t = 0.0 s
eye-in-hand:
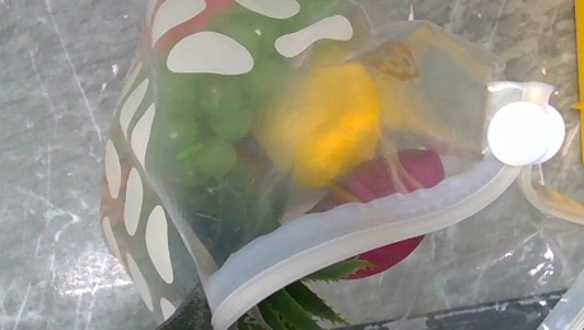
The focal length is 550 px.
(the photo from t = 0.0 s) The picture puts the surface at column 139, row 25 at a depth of 13.7 inches.
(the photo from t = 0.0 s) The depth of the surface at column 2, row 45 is 13.5 inches.
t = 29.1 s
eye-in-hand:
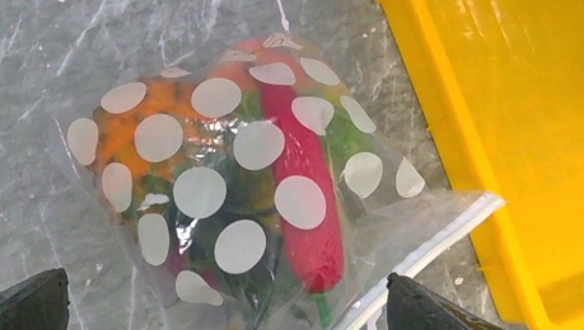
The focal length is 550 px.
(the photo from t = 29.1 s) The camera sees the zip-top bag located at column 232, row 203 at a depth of 11.5 inches.
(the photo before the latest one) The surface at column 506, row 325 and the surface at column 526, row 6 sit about 8.8 inches from each other.
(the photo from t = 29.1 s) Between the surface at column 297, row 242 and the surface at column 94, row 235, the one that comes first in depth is the surface at column 297, row 242.
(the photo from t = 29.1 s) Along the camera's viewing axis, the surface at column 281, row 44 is 15.2 inches out.
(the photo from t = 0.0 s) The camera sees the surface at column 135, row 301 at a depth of 15.2 inches.
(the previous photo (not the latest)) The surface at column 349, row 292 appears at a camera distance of 15.8 inches.
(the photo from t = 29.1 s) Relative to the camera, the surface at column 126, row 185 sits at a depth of 12.4 inches.
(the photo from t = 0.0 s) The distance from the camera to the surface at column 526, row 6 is 14.7 inches.
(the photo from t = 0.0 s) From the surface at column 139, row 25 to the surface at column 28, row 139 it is 4.2 inches.
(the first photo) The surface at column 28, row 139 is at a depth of 14.0 inches.
